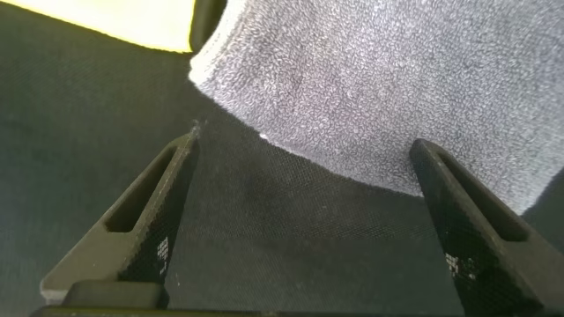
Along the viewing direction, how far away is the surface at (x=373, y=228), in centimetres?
Approx. 18 centimetres.
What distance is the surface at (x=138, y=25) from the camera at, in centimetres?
Approx. 16 centimetres.
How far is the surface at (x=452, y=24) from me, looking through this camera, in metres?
Approx. 0.12 metres.
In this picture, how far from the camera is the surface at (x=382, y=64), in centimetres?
Approx. 13 centimetres.
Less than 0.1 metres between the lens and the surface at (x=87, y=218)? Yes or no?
No.
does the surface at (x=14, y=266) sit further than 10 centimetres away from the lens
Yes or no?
Yes.
